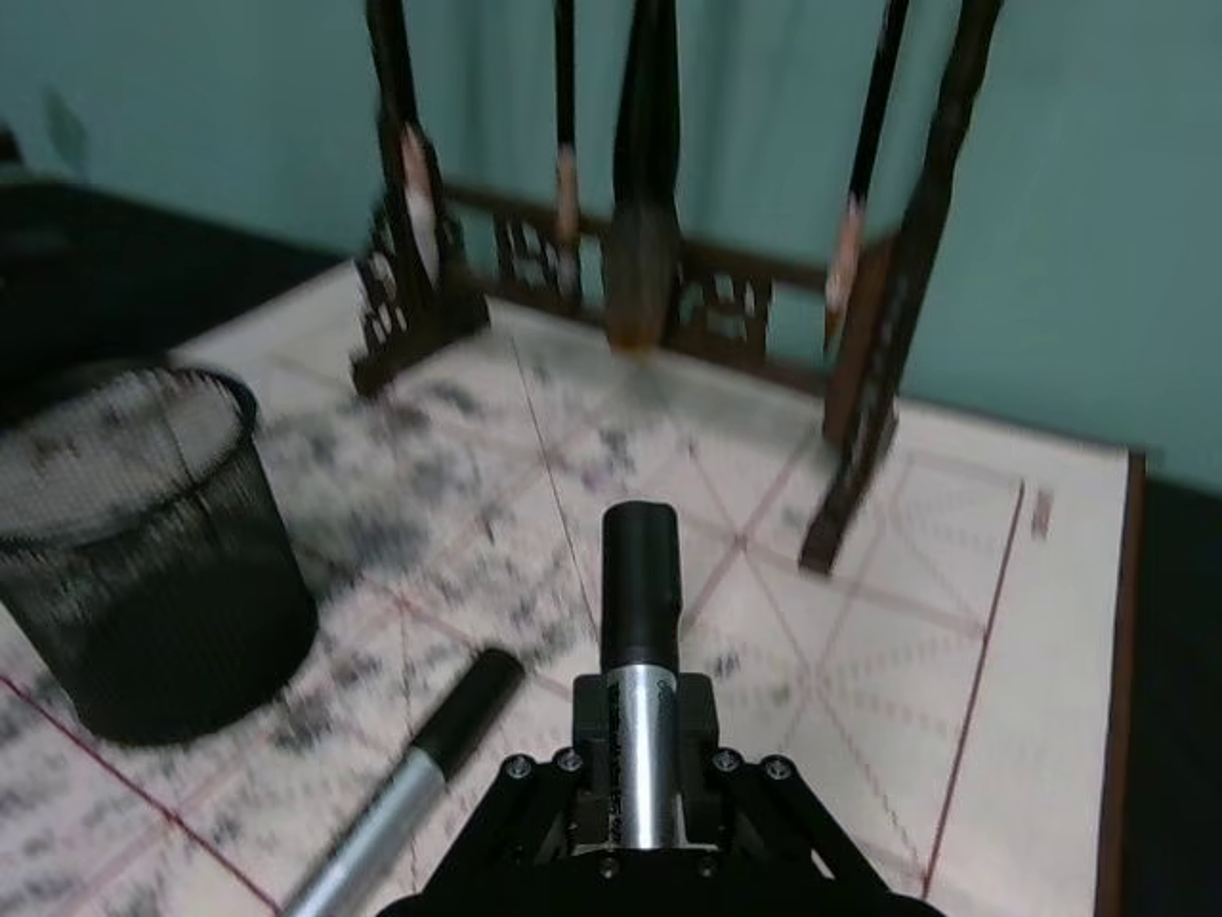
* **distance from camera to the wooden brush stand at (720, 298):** 32.3cm
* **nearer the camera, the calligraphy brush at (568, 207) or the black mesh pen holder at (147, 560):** the black mesh pen holder
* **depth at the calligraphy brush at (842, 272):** 27.5cm
